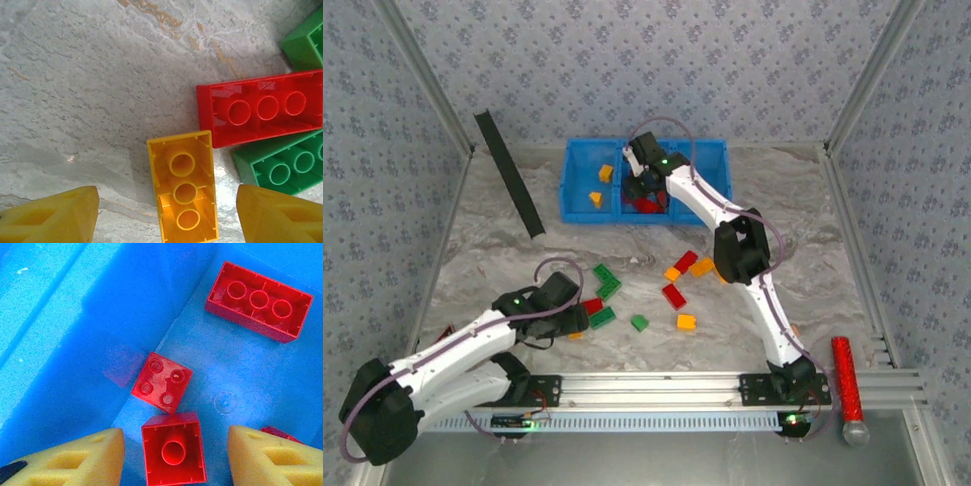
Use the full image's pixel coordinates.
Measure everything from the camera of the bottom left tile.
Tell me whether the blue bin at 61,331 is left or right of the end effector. I'm going with left.
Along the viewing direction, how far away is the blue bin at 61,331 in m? The camera is 0.058 meters from the blue bin at 61,331.
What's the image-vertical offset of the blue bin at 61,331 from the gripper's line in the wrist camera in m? 0.052 meters up.
